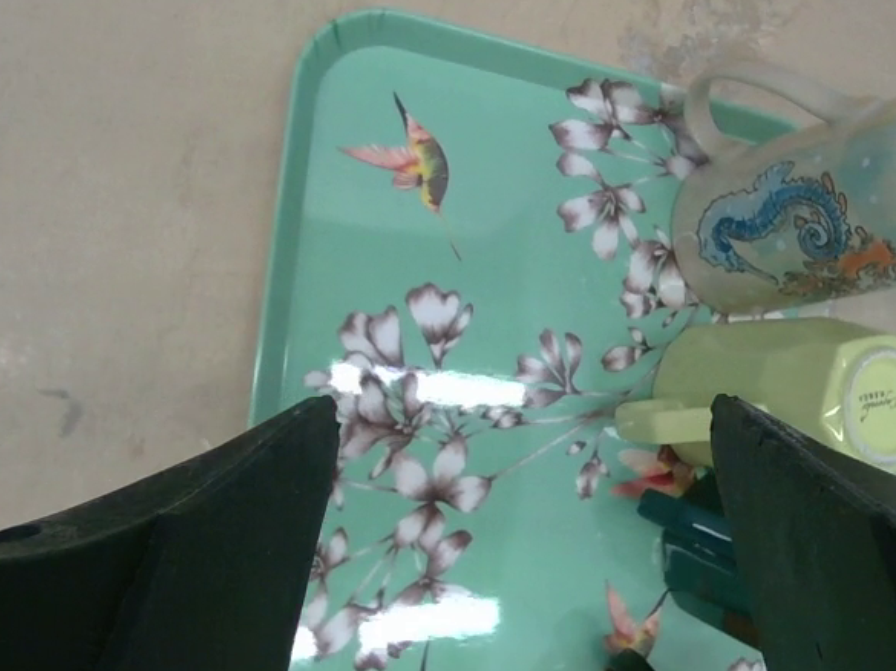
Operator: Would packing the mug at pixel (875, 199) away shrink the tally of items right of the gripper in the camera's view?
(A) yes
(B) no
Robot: (A) yes
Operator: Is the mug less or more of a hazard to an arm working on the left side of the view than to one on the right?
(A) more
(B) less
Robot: (B) less
